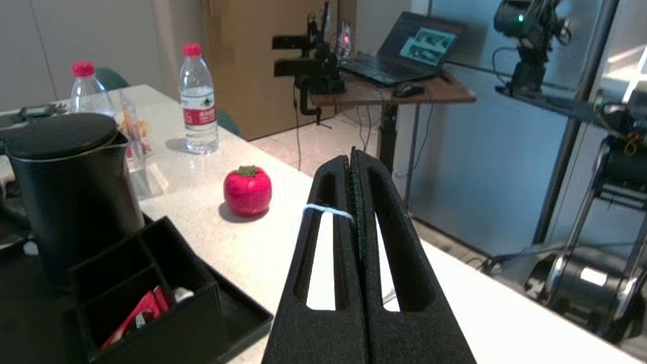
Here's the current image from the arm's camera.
Depth estimate for pixel [487, 245], please.
1) 3 feet
2) 6 feet
3) 2 feet
4) 11 feet
Answer:
2)
From the camera's point of view, is pixel [112, 30] or pixel [624, 315] farther away?
1) pixel [112, 30]
2) pixel [624, 315]
Answer:
1)
Could you estimate how far pixel [340, 8] is from the camera?
1) 19 feet
2) 10 feet
Answer:
2)
